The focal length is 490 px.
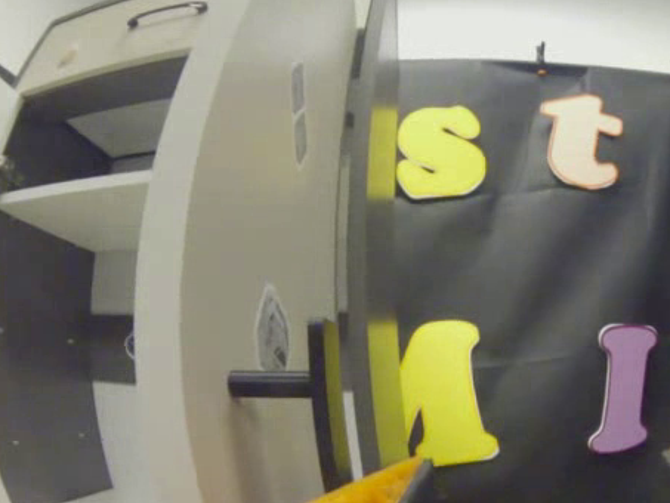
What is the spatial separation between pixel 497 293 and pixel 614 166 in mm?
393

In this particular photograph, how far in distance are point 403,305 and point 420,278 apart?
0.206 ft

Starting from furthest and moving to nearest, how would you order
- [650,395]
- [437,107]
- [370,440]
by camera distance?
[437,107]
[650,395]
[370,440]

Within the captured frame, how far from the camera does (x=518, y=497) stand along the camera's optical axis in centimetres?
70.3

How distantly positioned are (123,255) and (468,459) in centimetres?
69.1

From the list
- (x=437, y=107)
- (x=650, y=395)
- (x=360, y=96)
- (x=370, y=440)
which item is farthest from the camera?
(x=437, y=107)

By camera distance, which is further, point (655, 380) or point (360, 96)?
point (655, 380)

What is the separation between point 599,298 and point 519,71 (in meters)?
0.63

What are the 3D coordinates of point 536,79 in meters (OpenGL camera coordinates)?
(0.427, 0.462, -0.956)

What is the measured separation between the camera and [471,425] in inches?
29.17

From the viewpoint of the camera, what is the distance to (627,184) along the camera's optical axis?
2.623 ft

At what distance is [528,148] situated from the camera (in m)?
0.88

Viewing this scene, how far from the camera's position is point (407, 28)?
113.2cm

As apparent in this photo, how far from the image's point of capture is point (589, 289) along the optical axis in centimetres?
75.5

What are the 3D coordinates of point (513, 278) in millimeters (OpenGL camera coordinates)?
(315, -55, -791)

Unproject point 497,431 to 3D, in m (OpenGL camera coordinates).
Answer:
(0.261, -0.356, -0.731)

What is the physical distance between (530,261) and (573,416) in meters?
0.33

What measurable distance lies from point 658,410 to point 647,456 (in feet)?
0.35

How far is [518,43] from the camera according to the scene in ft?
3.39

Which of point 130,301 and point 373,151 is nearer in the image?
point 373,151

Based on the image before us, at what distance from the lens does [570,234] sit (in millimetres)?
790

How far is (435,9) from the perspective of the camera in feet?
3.80
